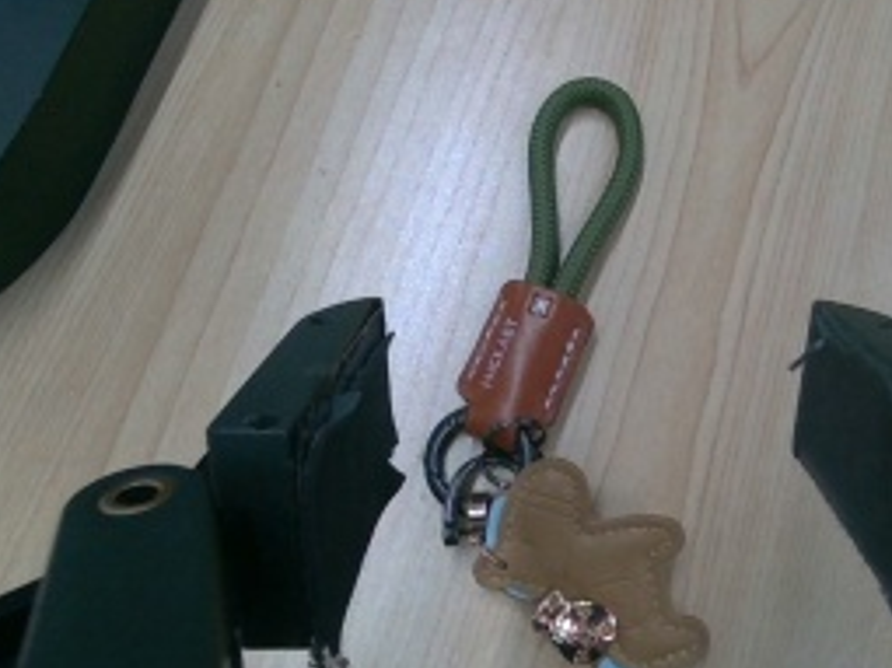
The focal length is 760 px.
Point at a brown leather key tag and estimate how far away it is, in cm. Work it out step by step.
Pixel: (519, 368)
Endpoints: (487, 438), (559, 294)
Size in the image = √((559 - 487)² + (438 - 294)²) = 161 px
Actual size ≈ 3.9 cm
Depth = focal length × actual size / size in the image = 760 × 3.9 / 161 = 18.4 cm
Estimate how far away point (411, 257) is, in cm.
20.4
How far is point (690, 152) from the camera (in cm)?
21.1
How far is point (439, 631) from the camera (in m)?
0.181
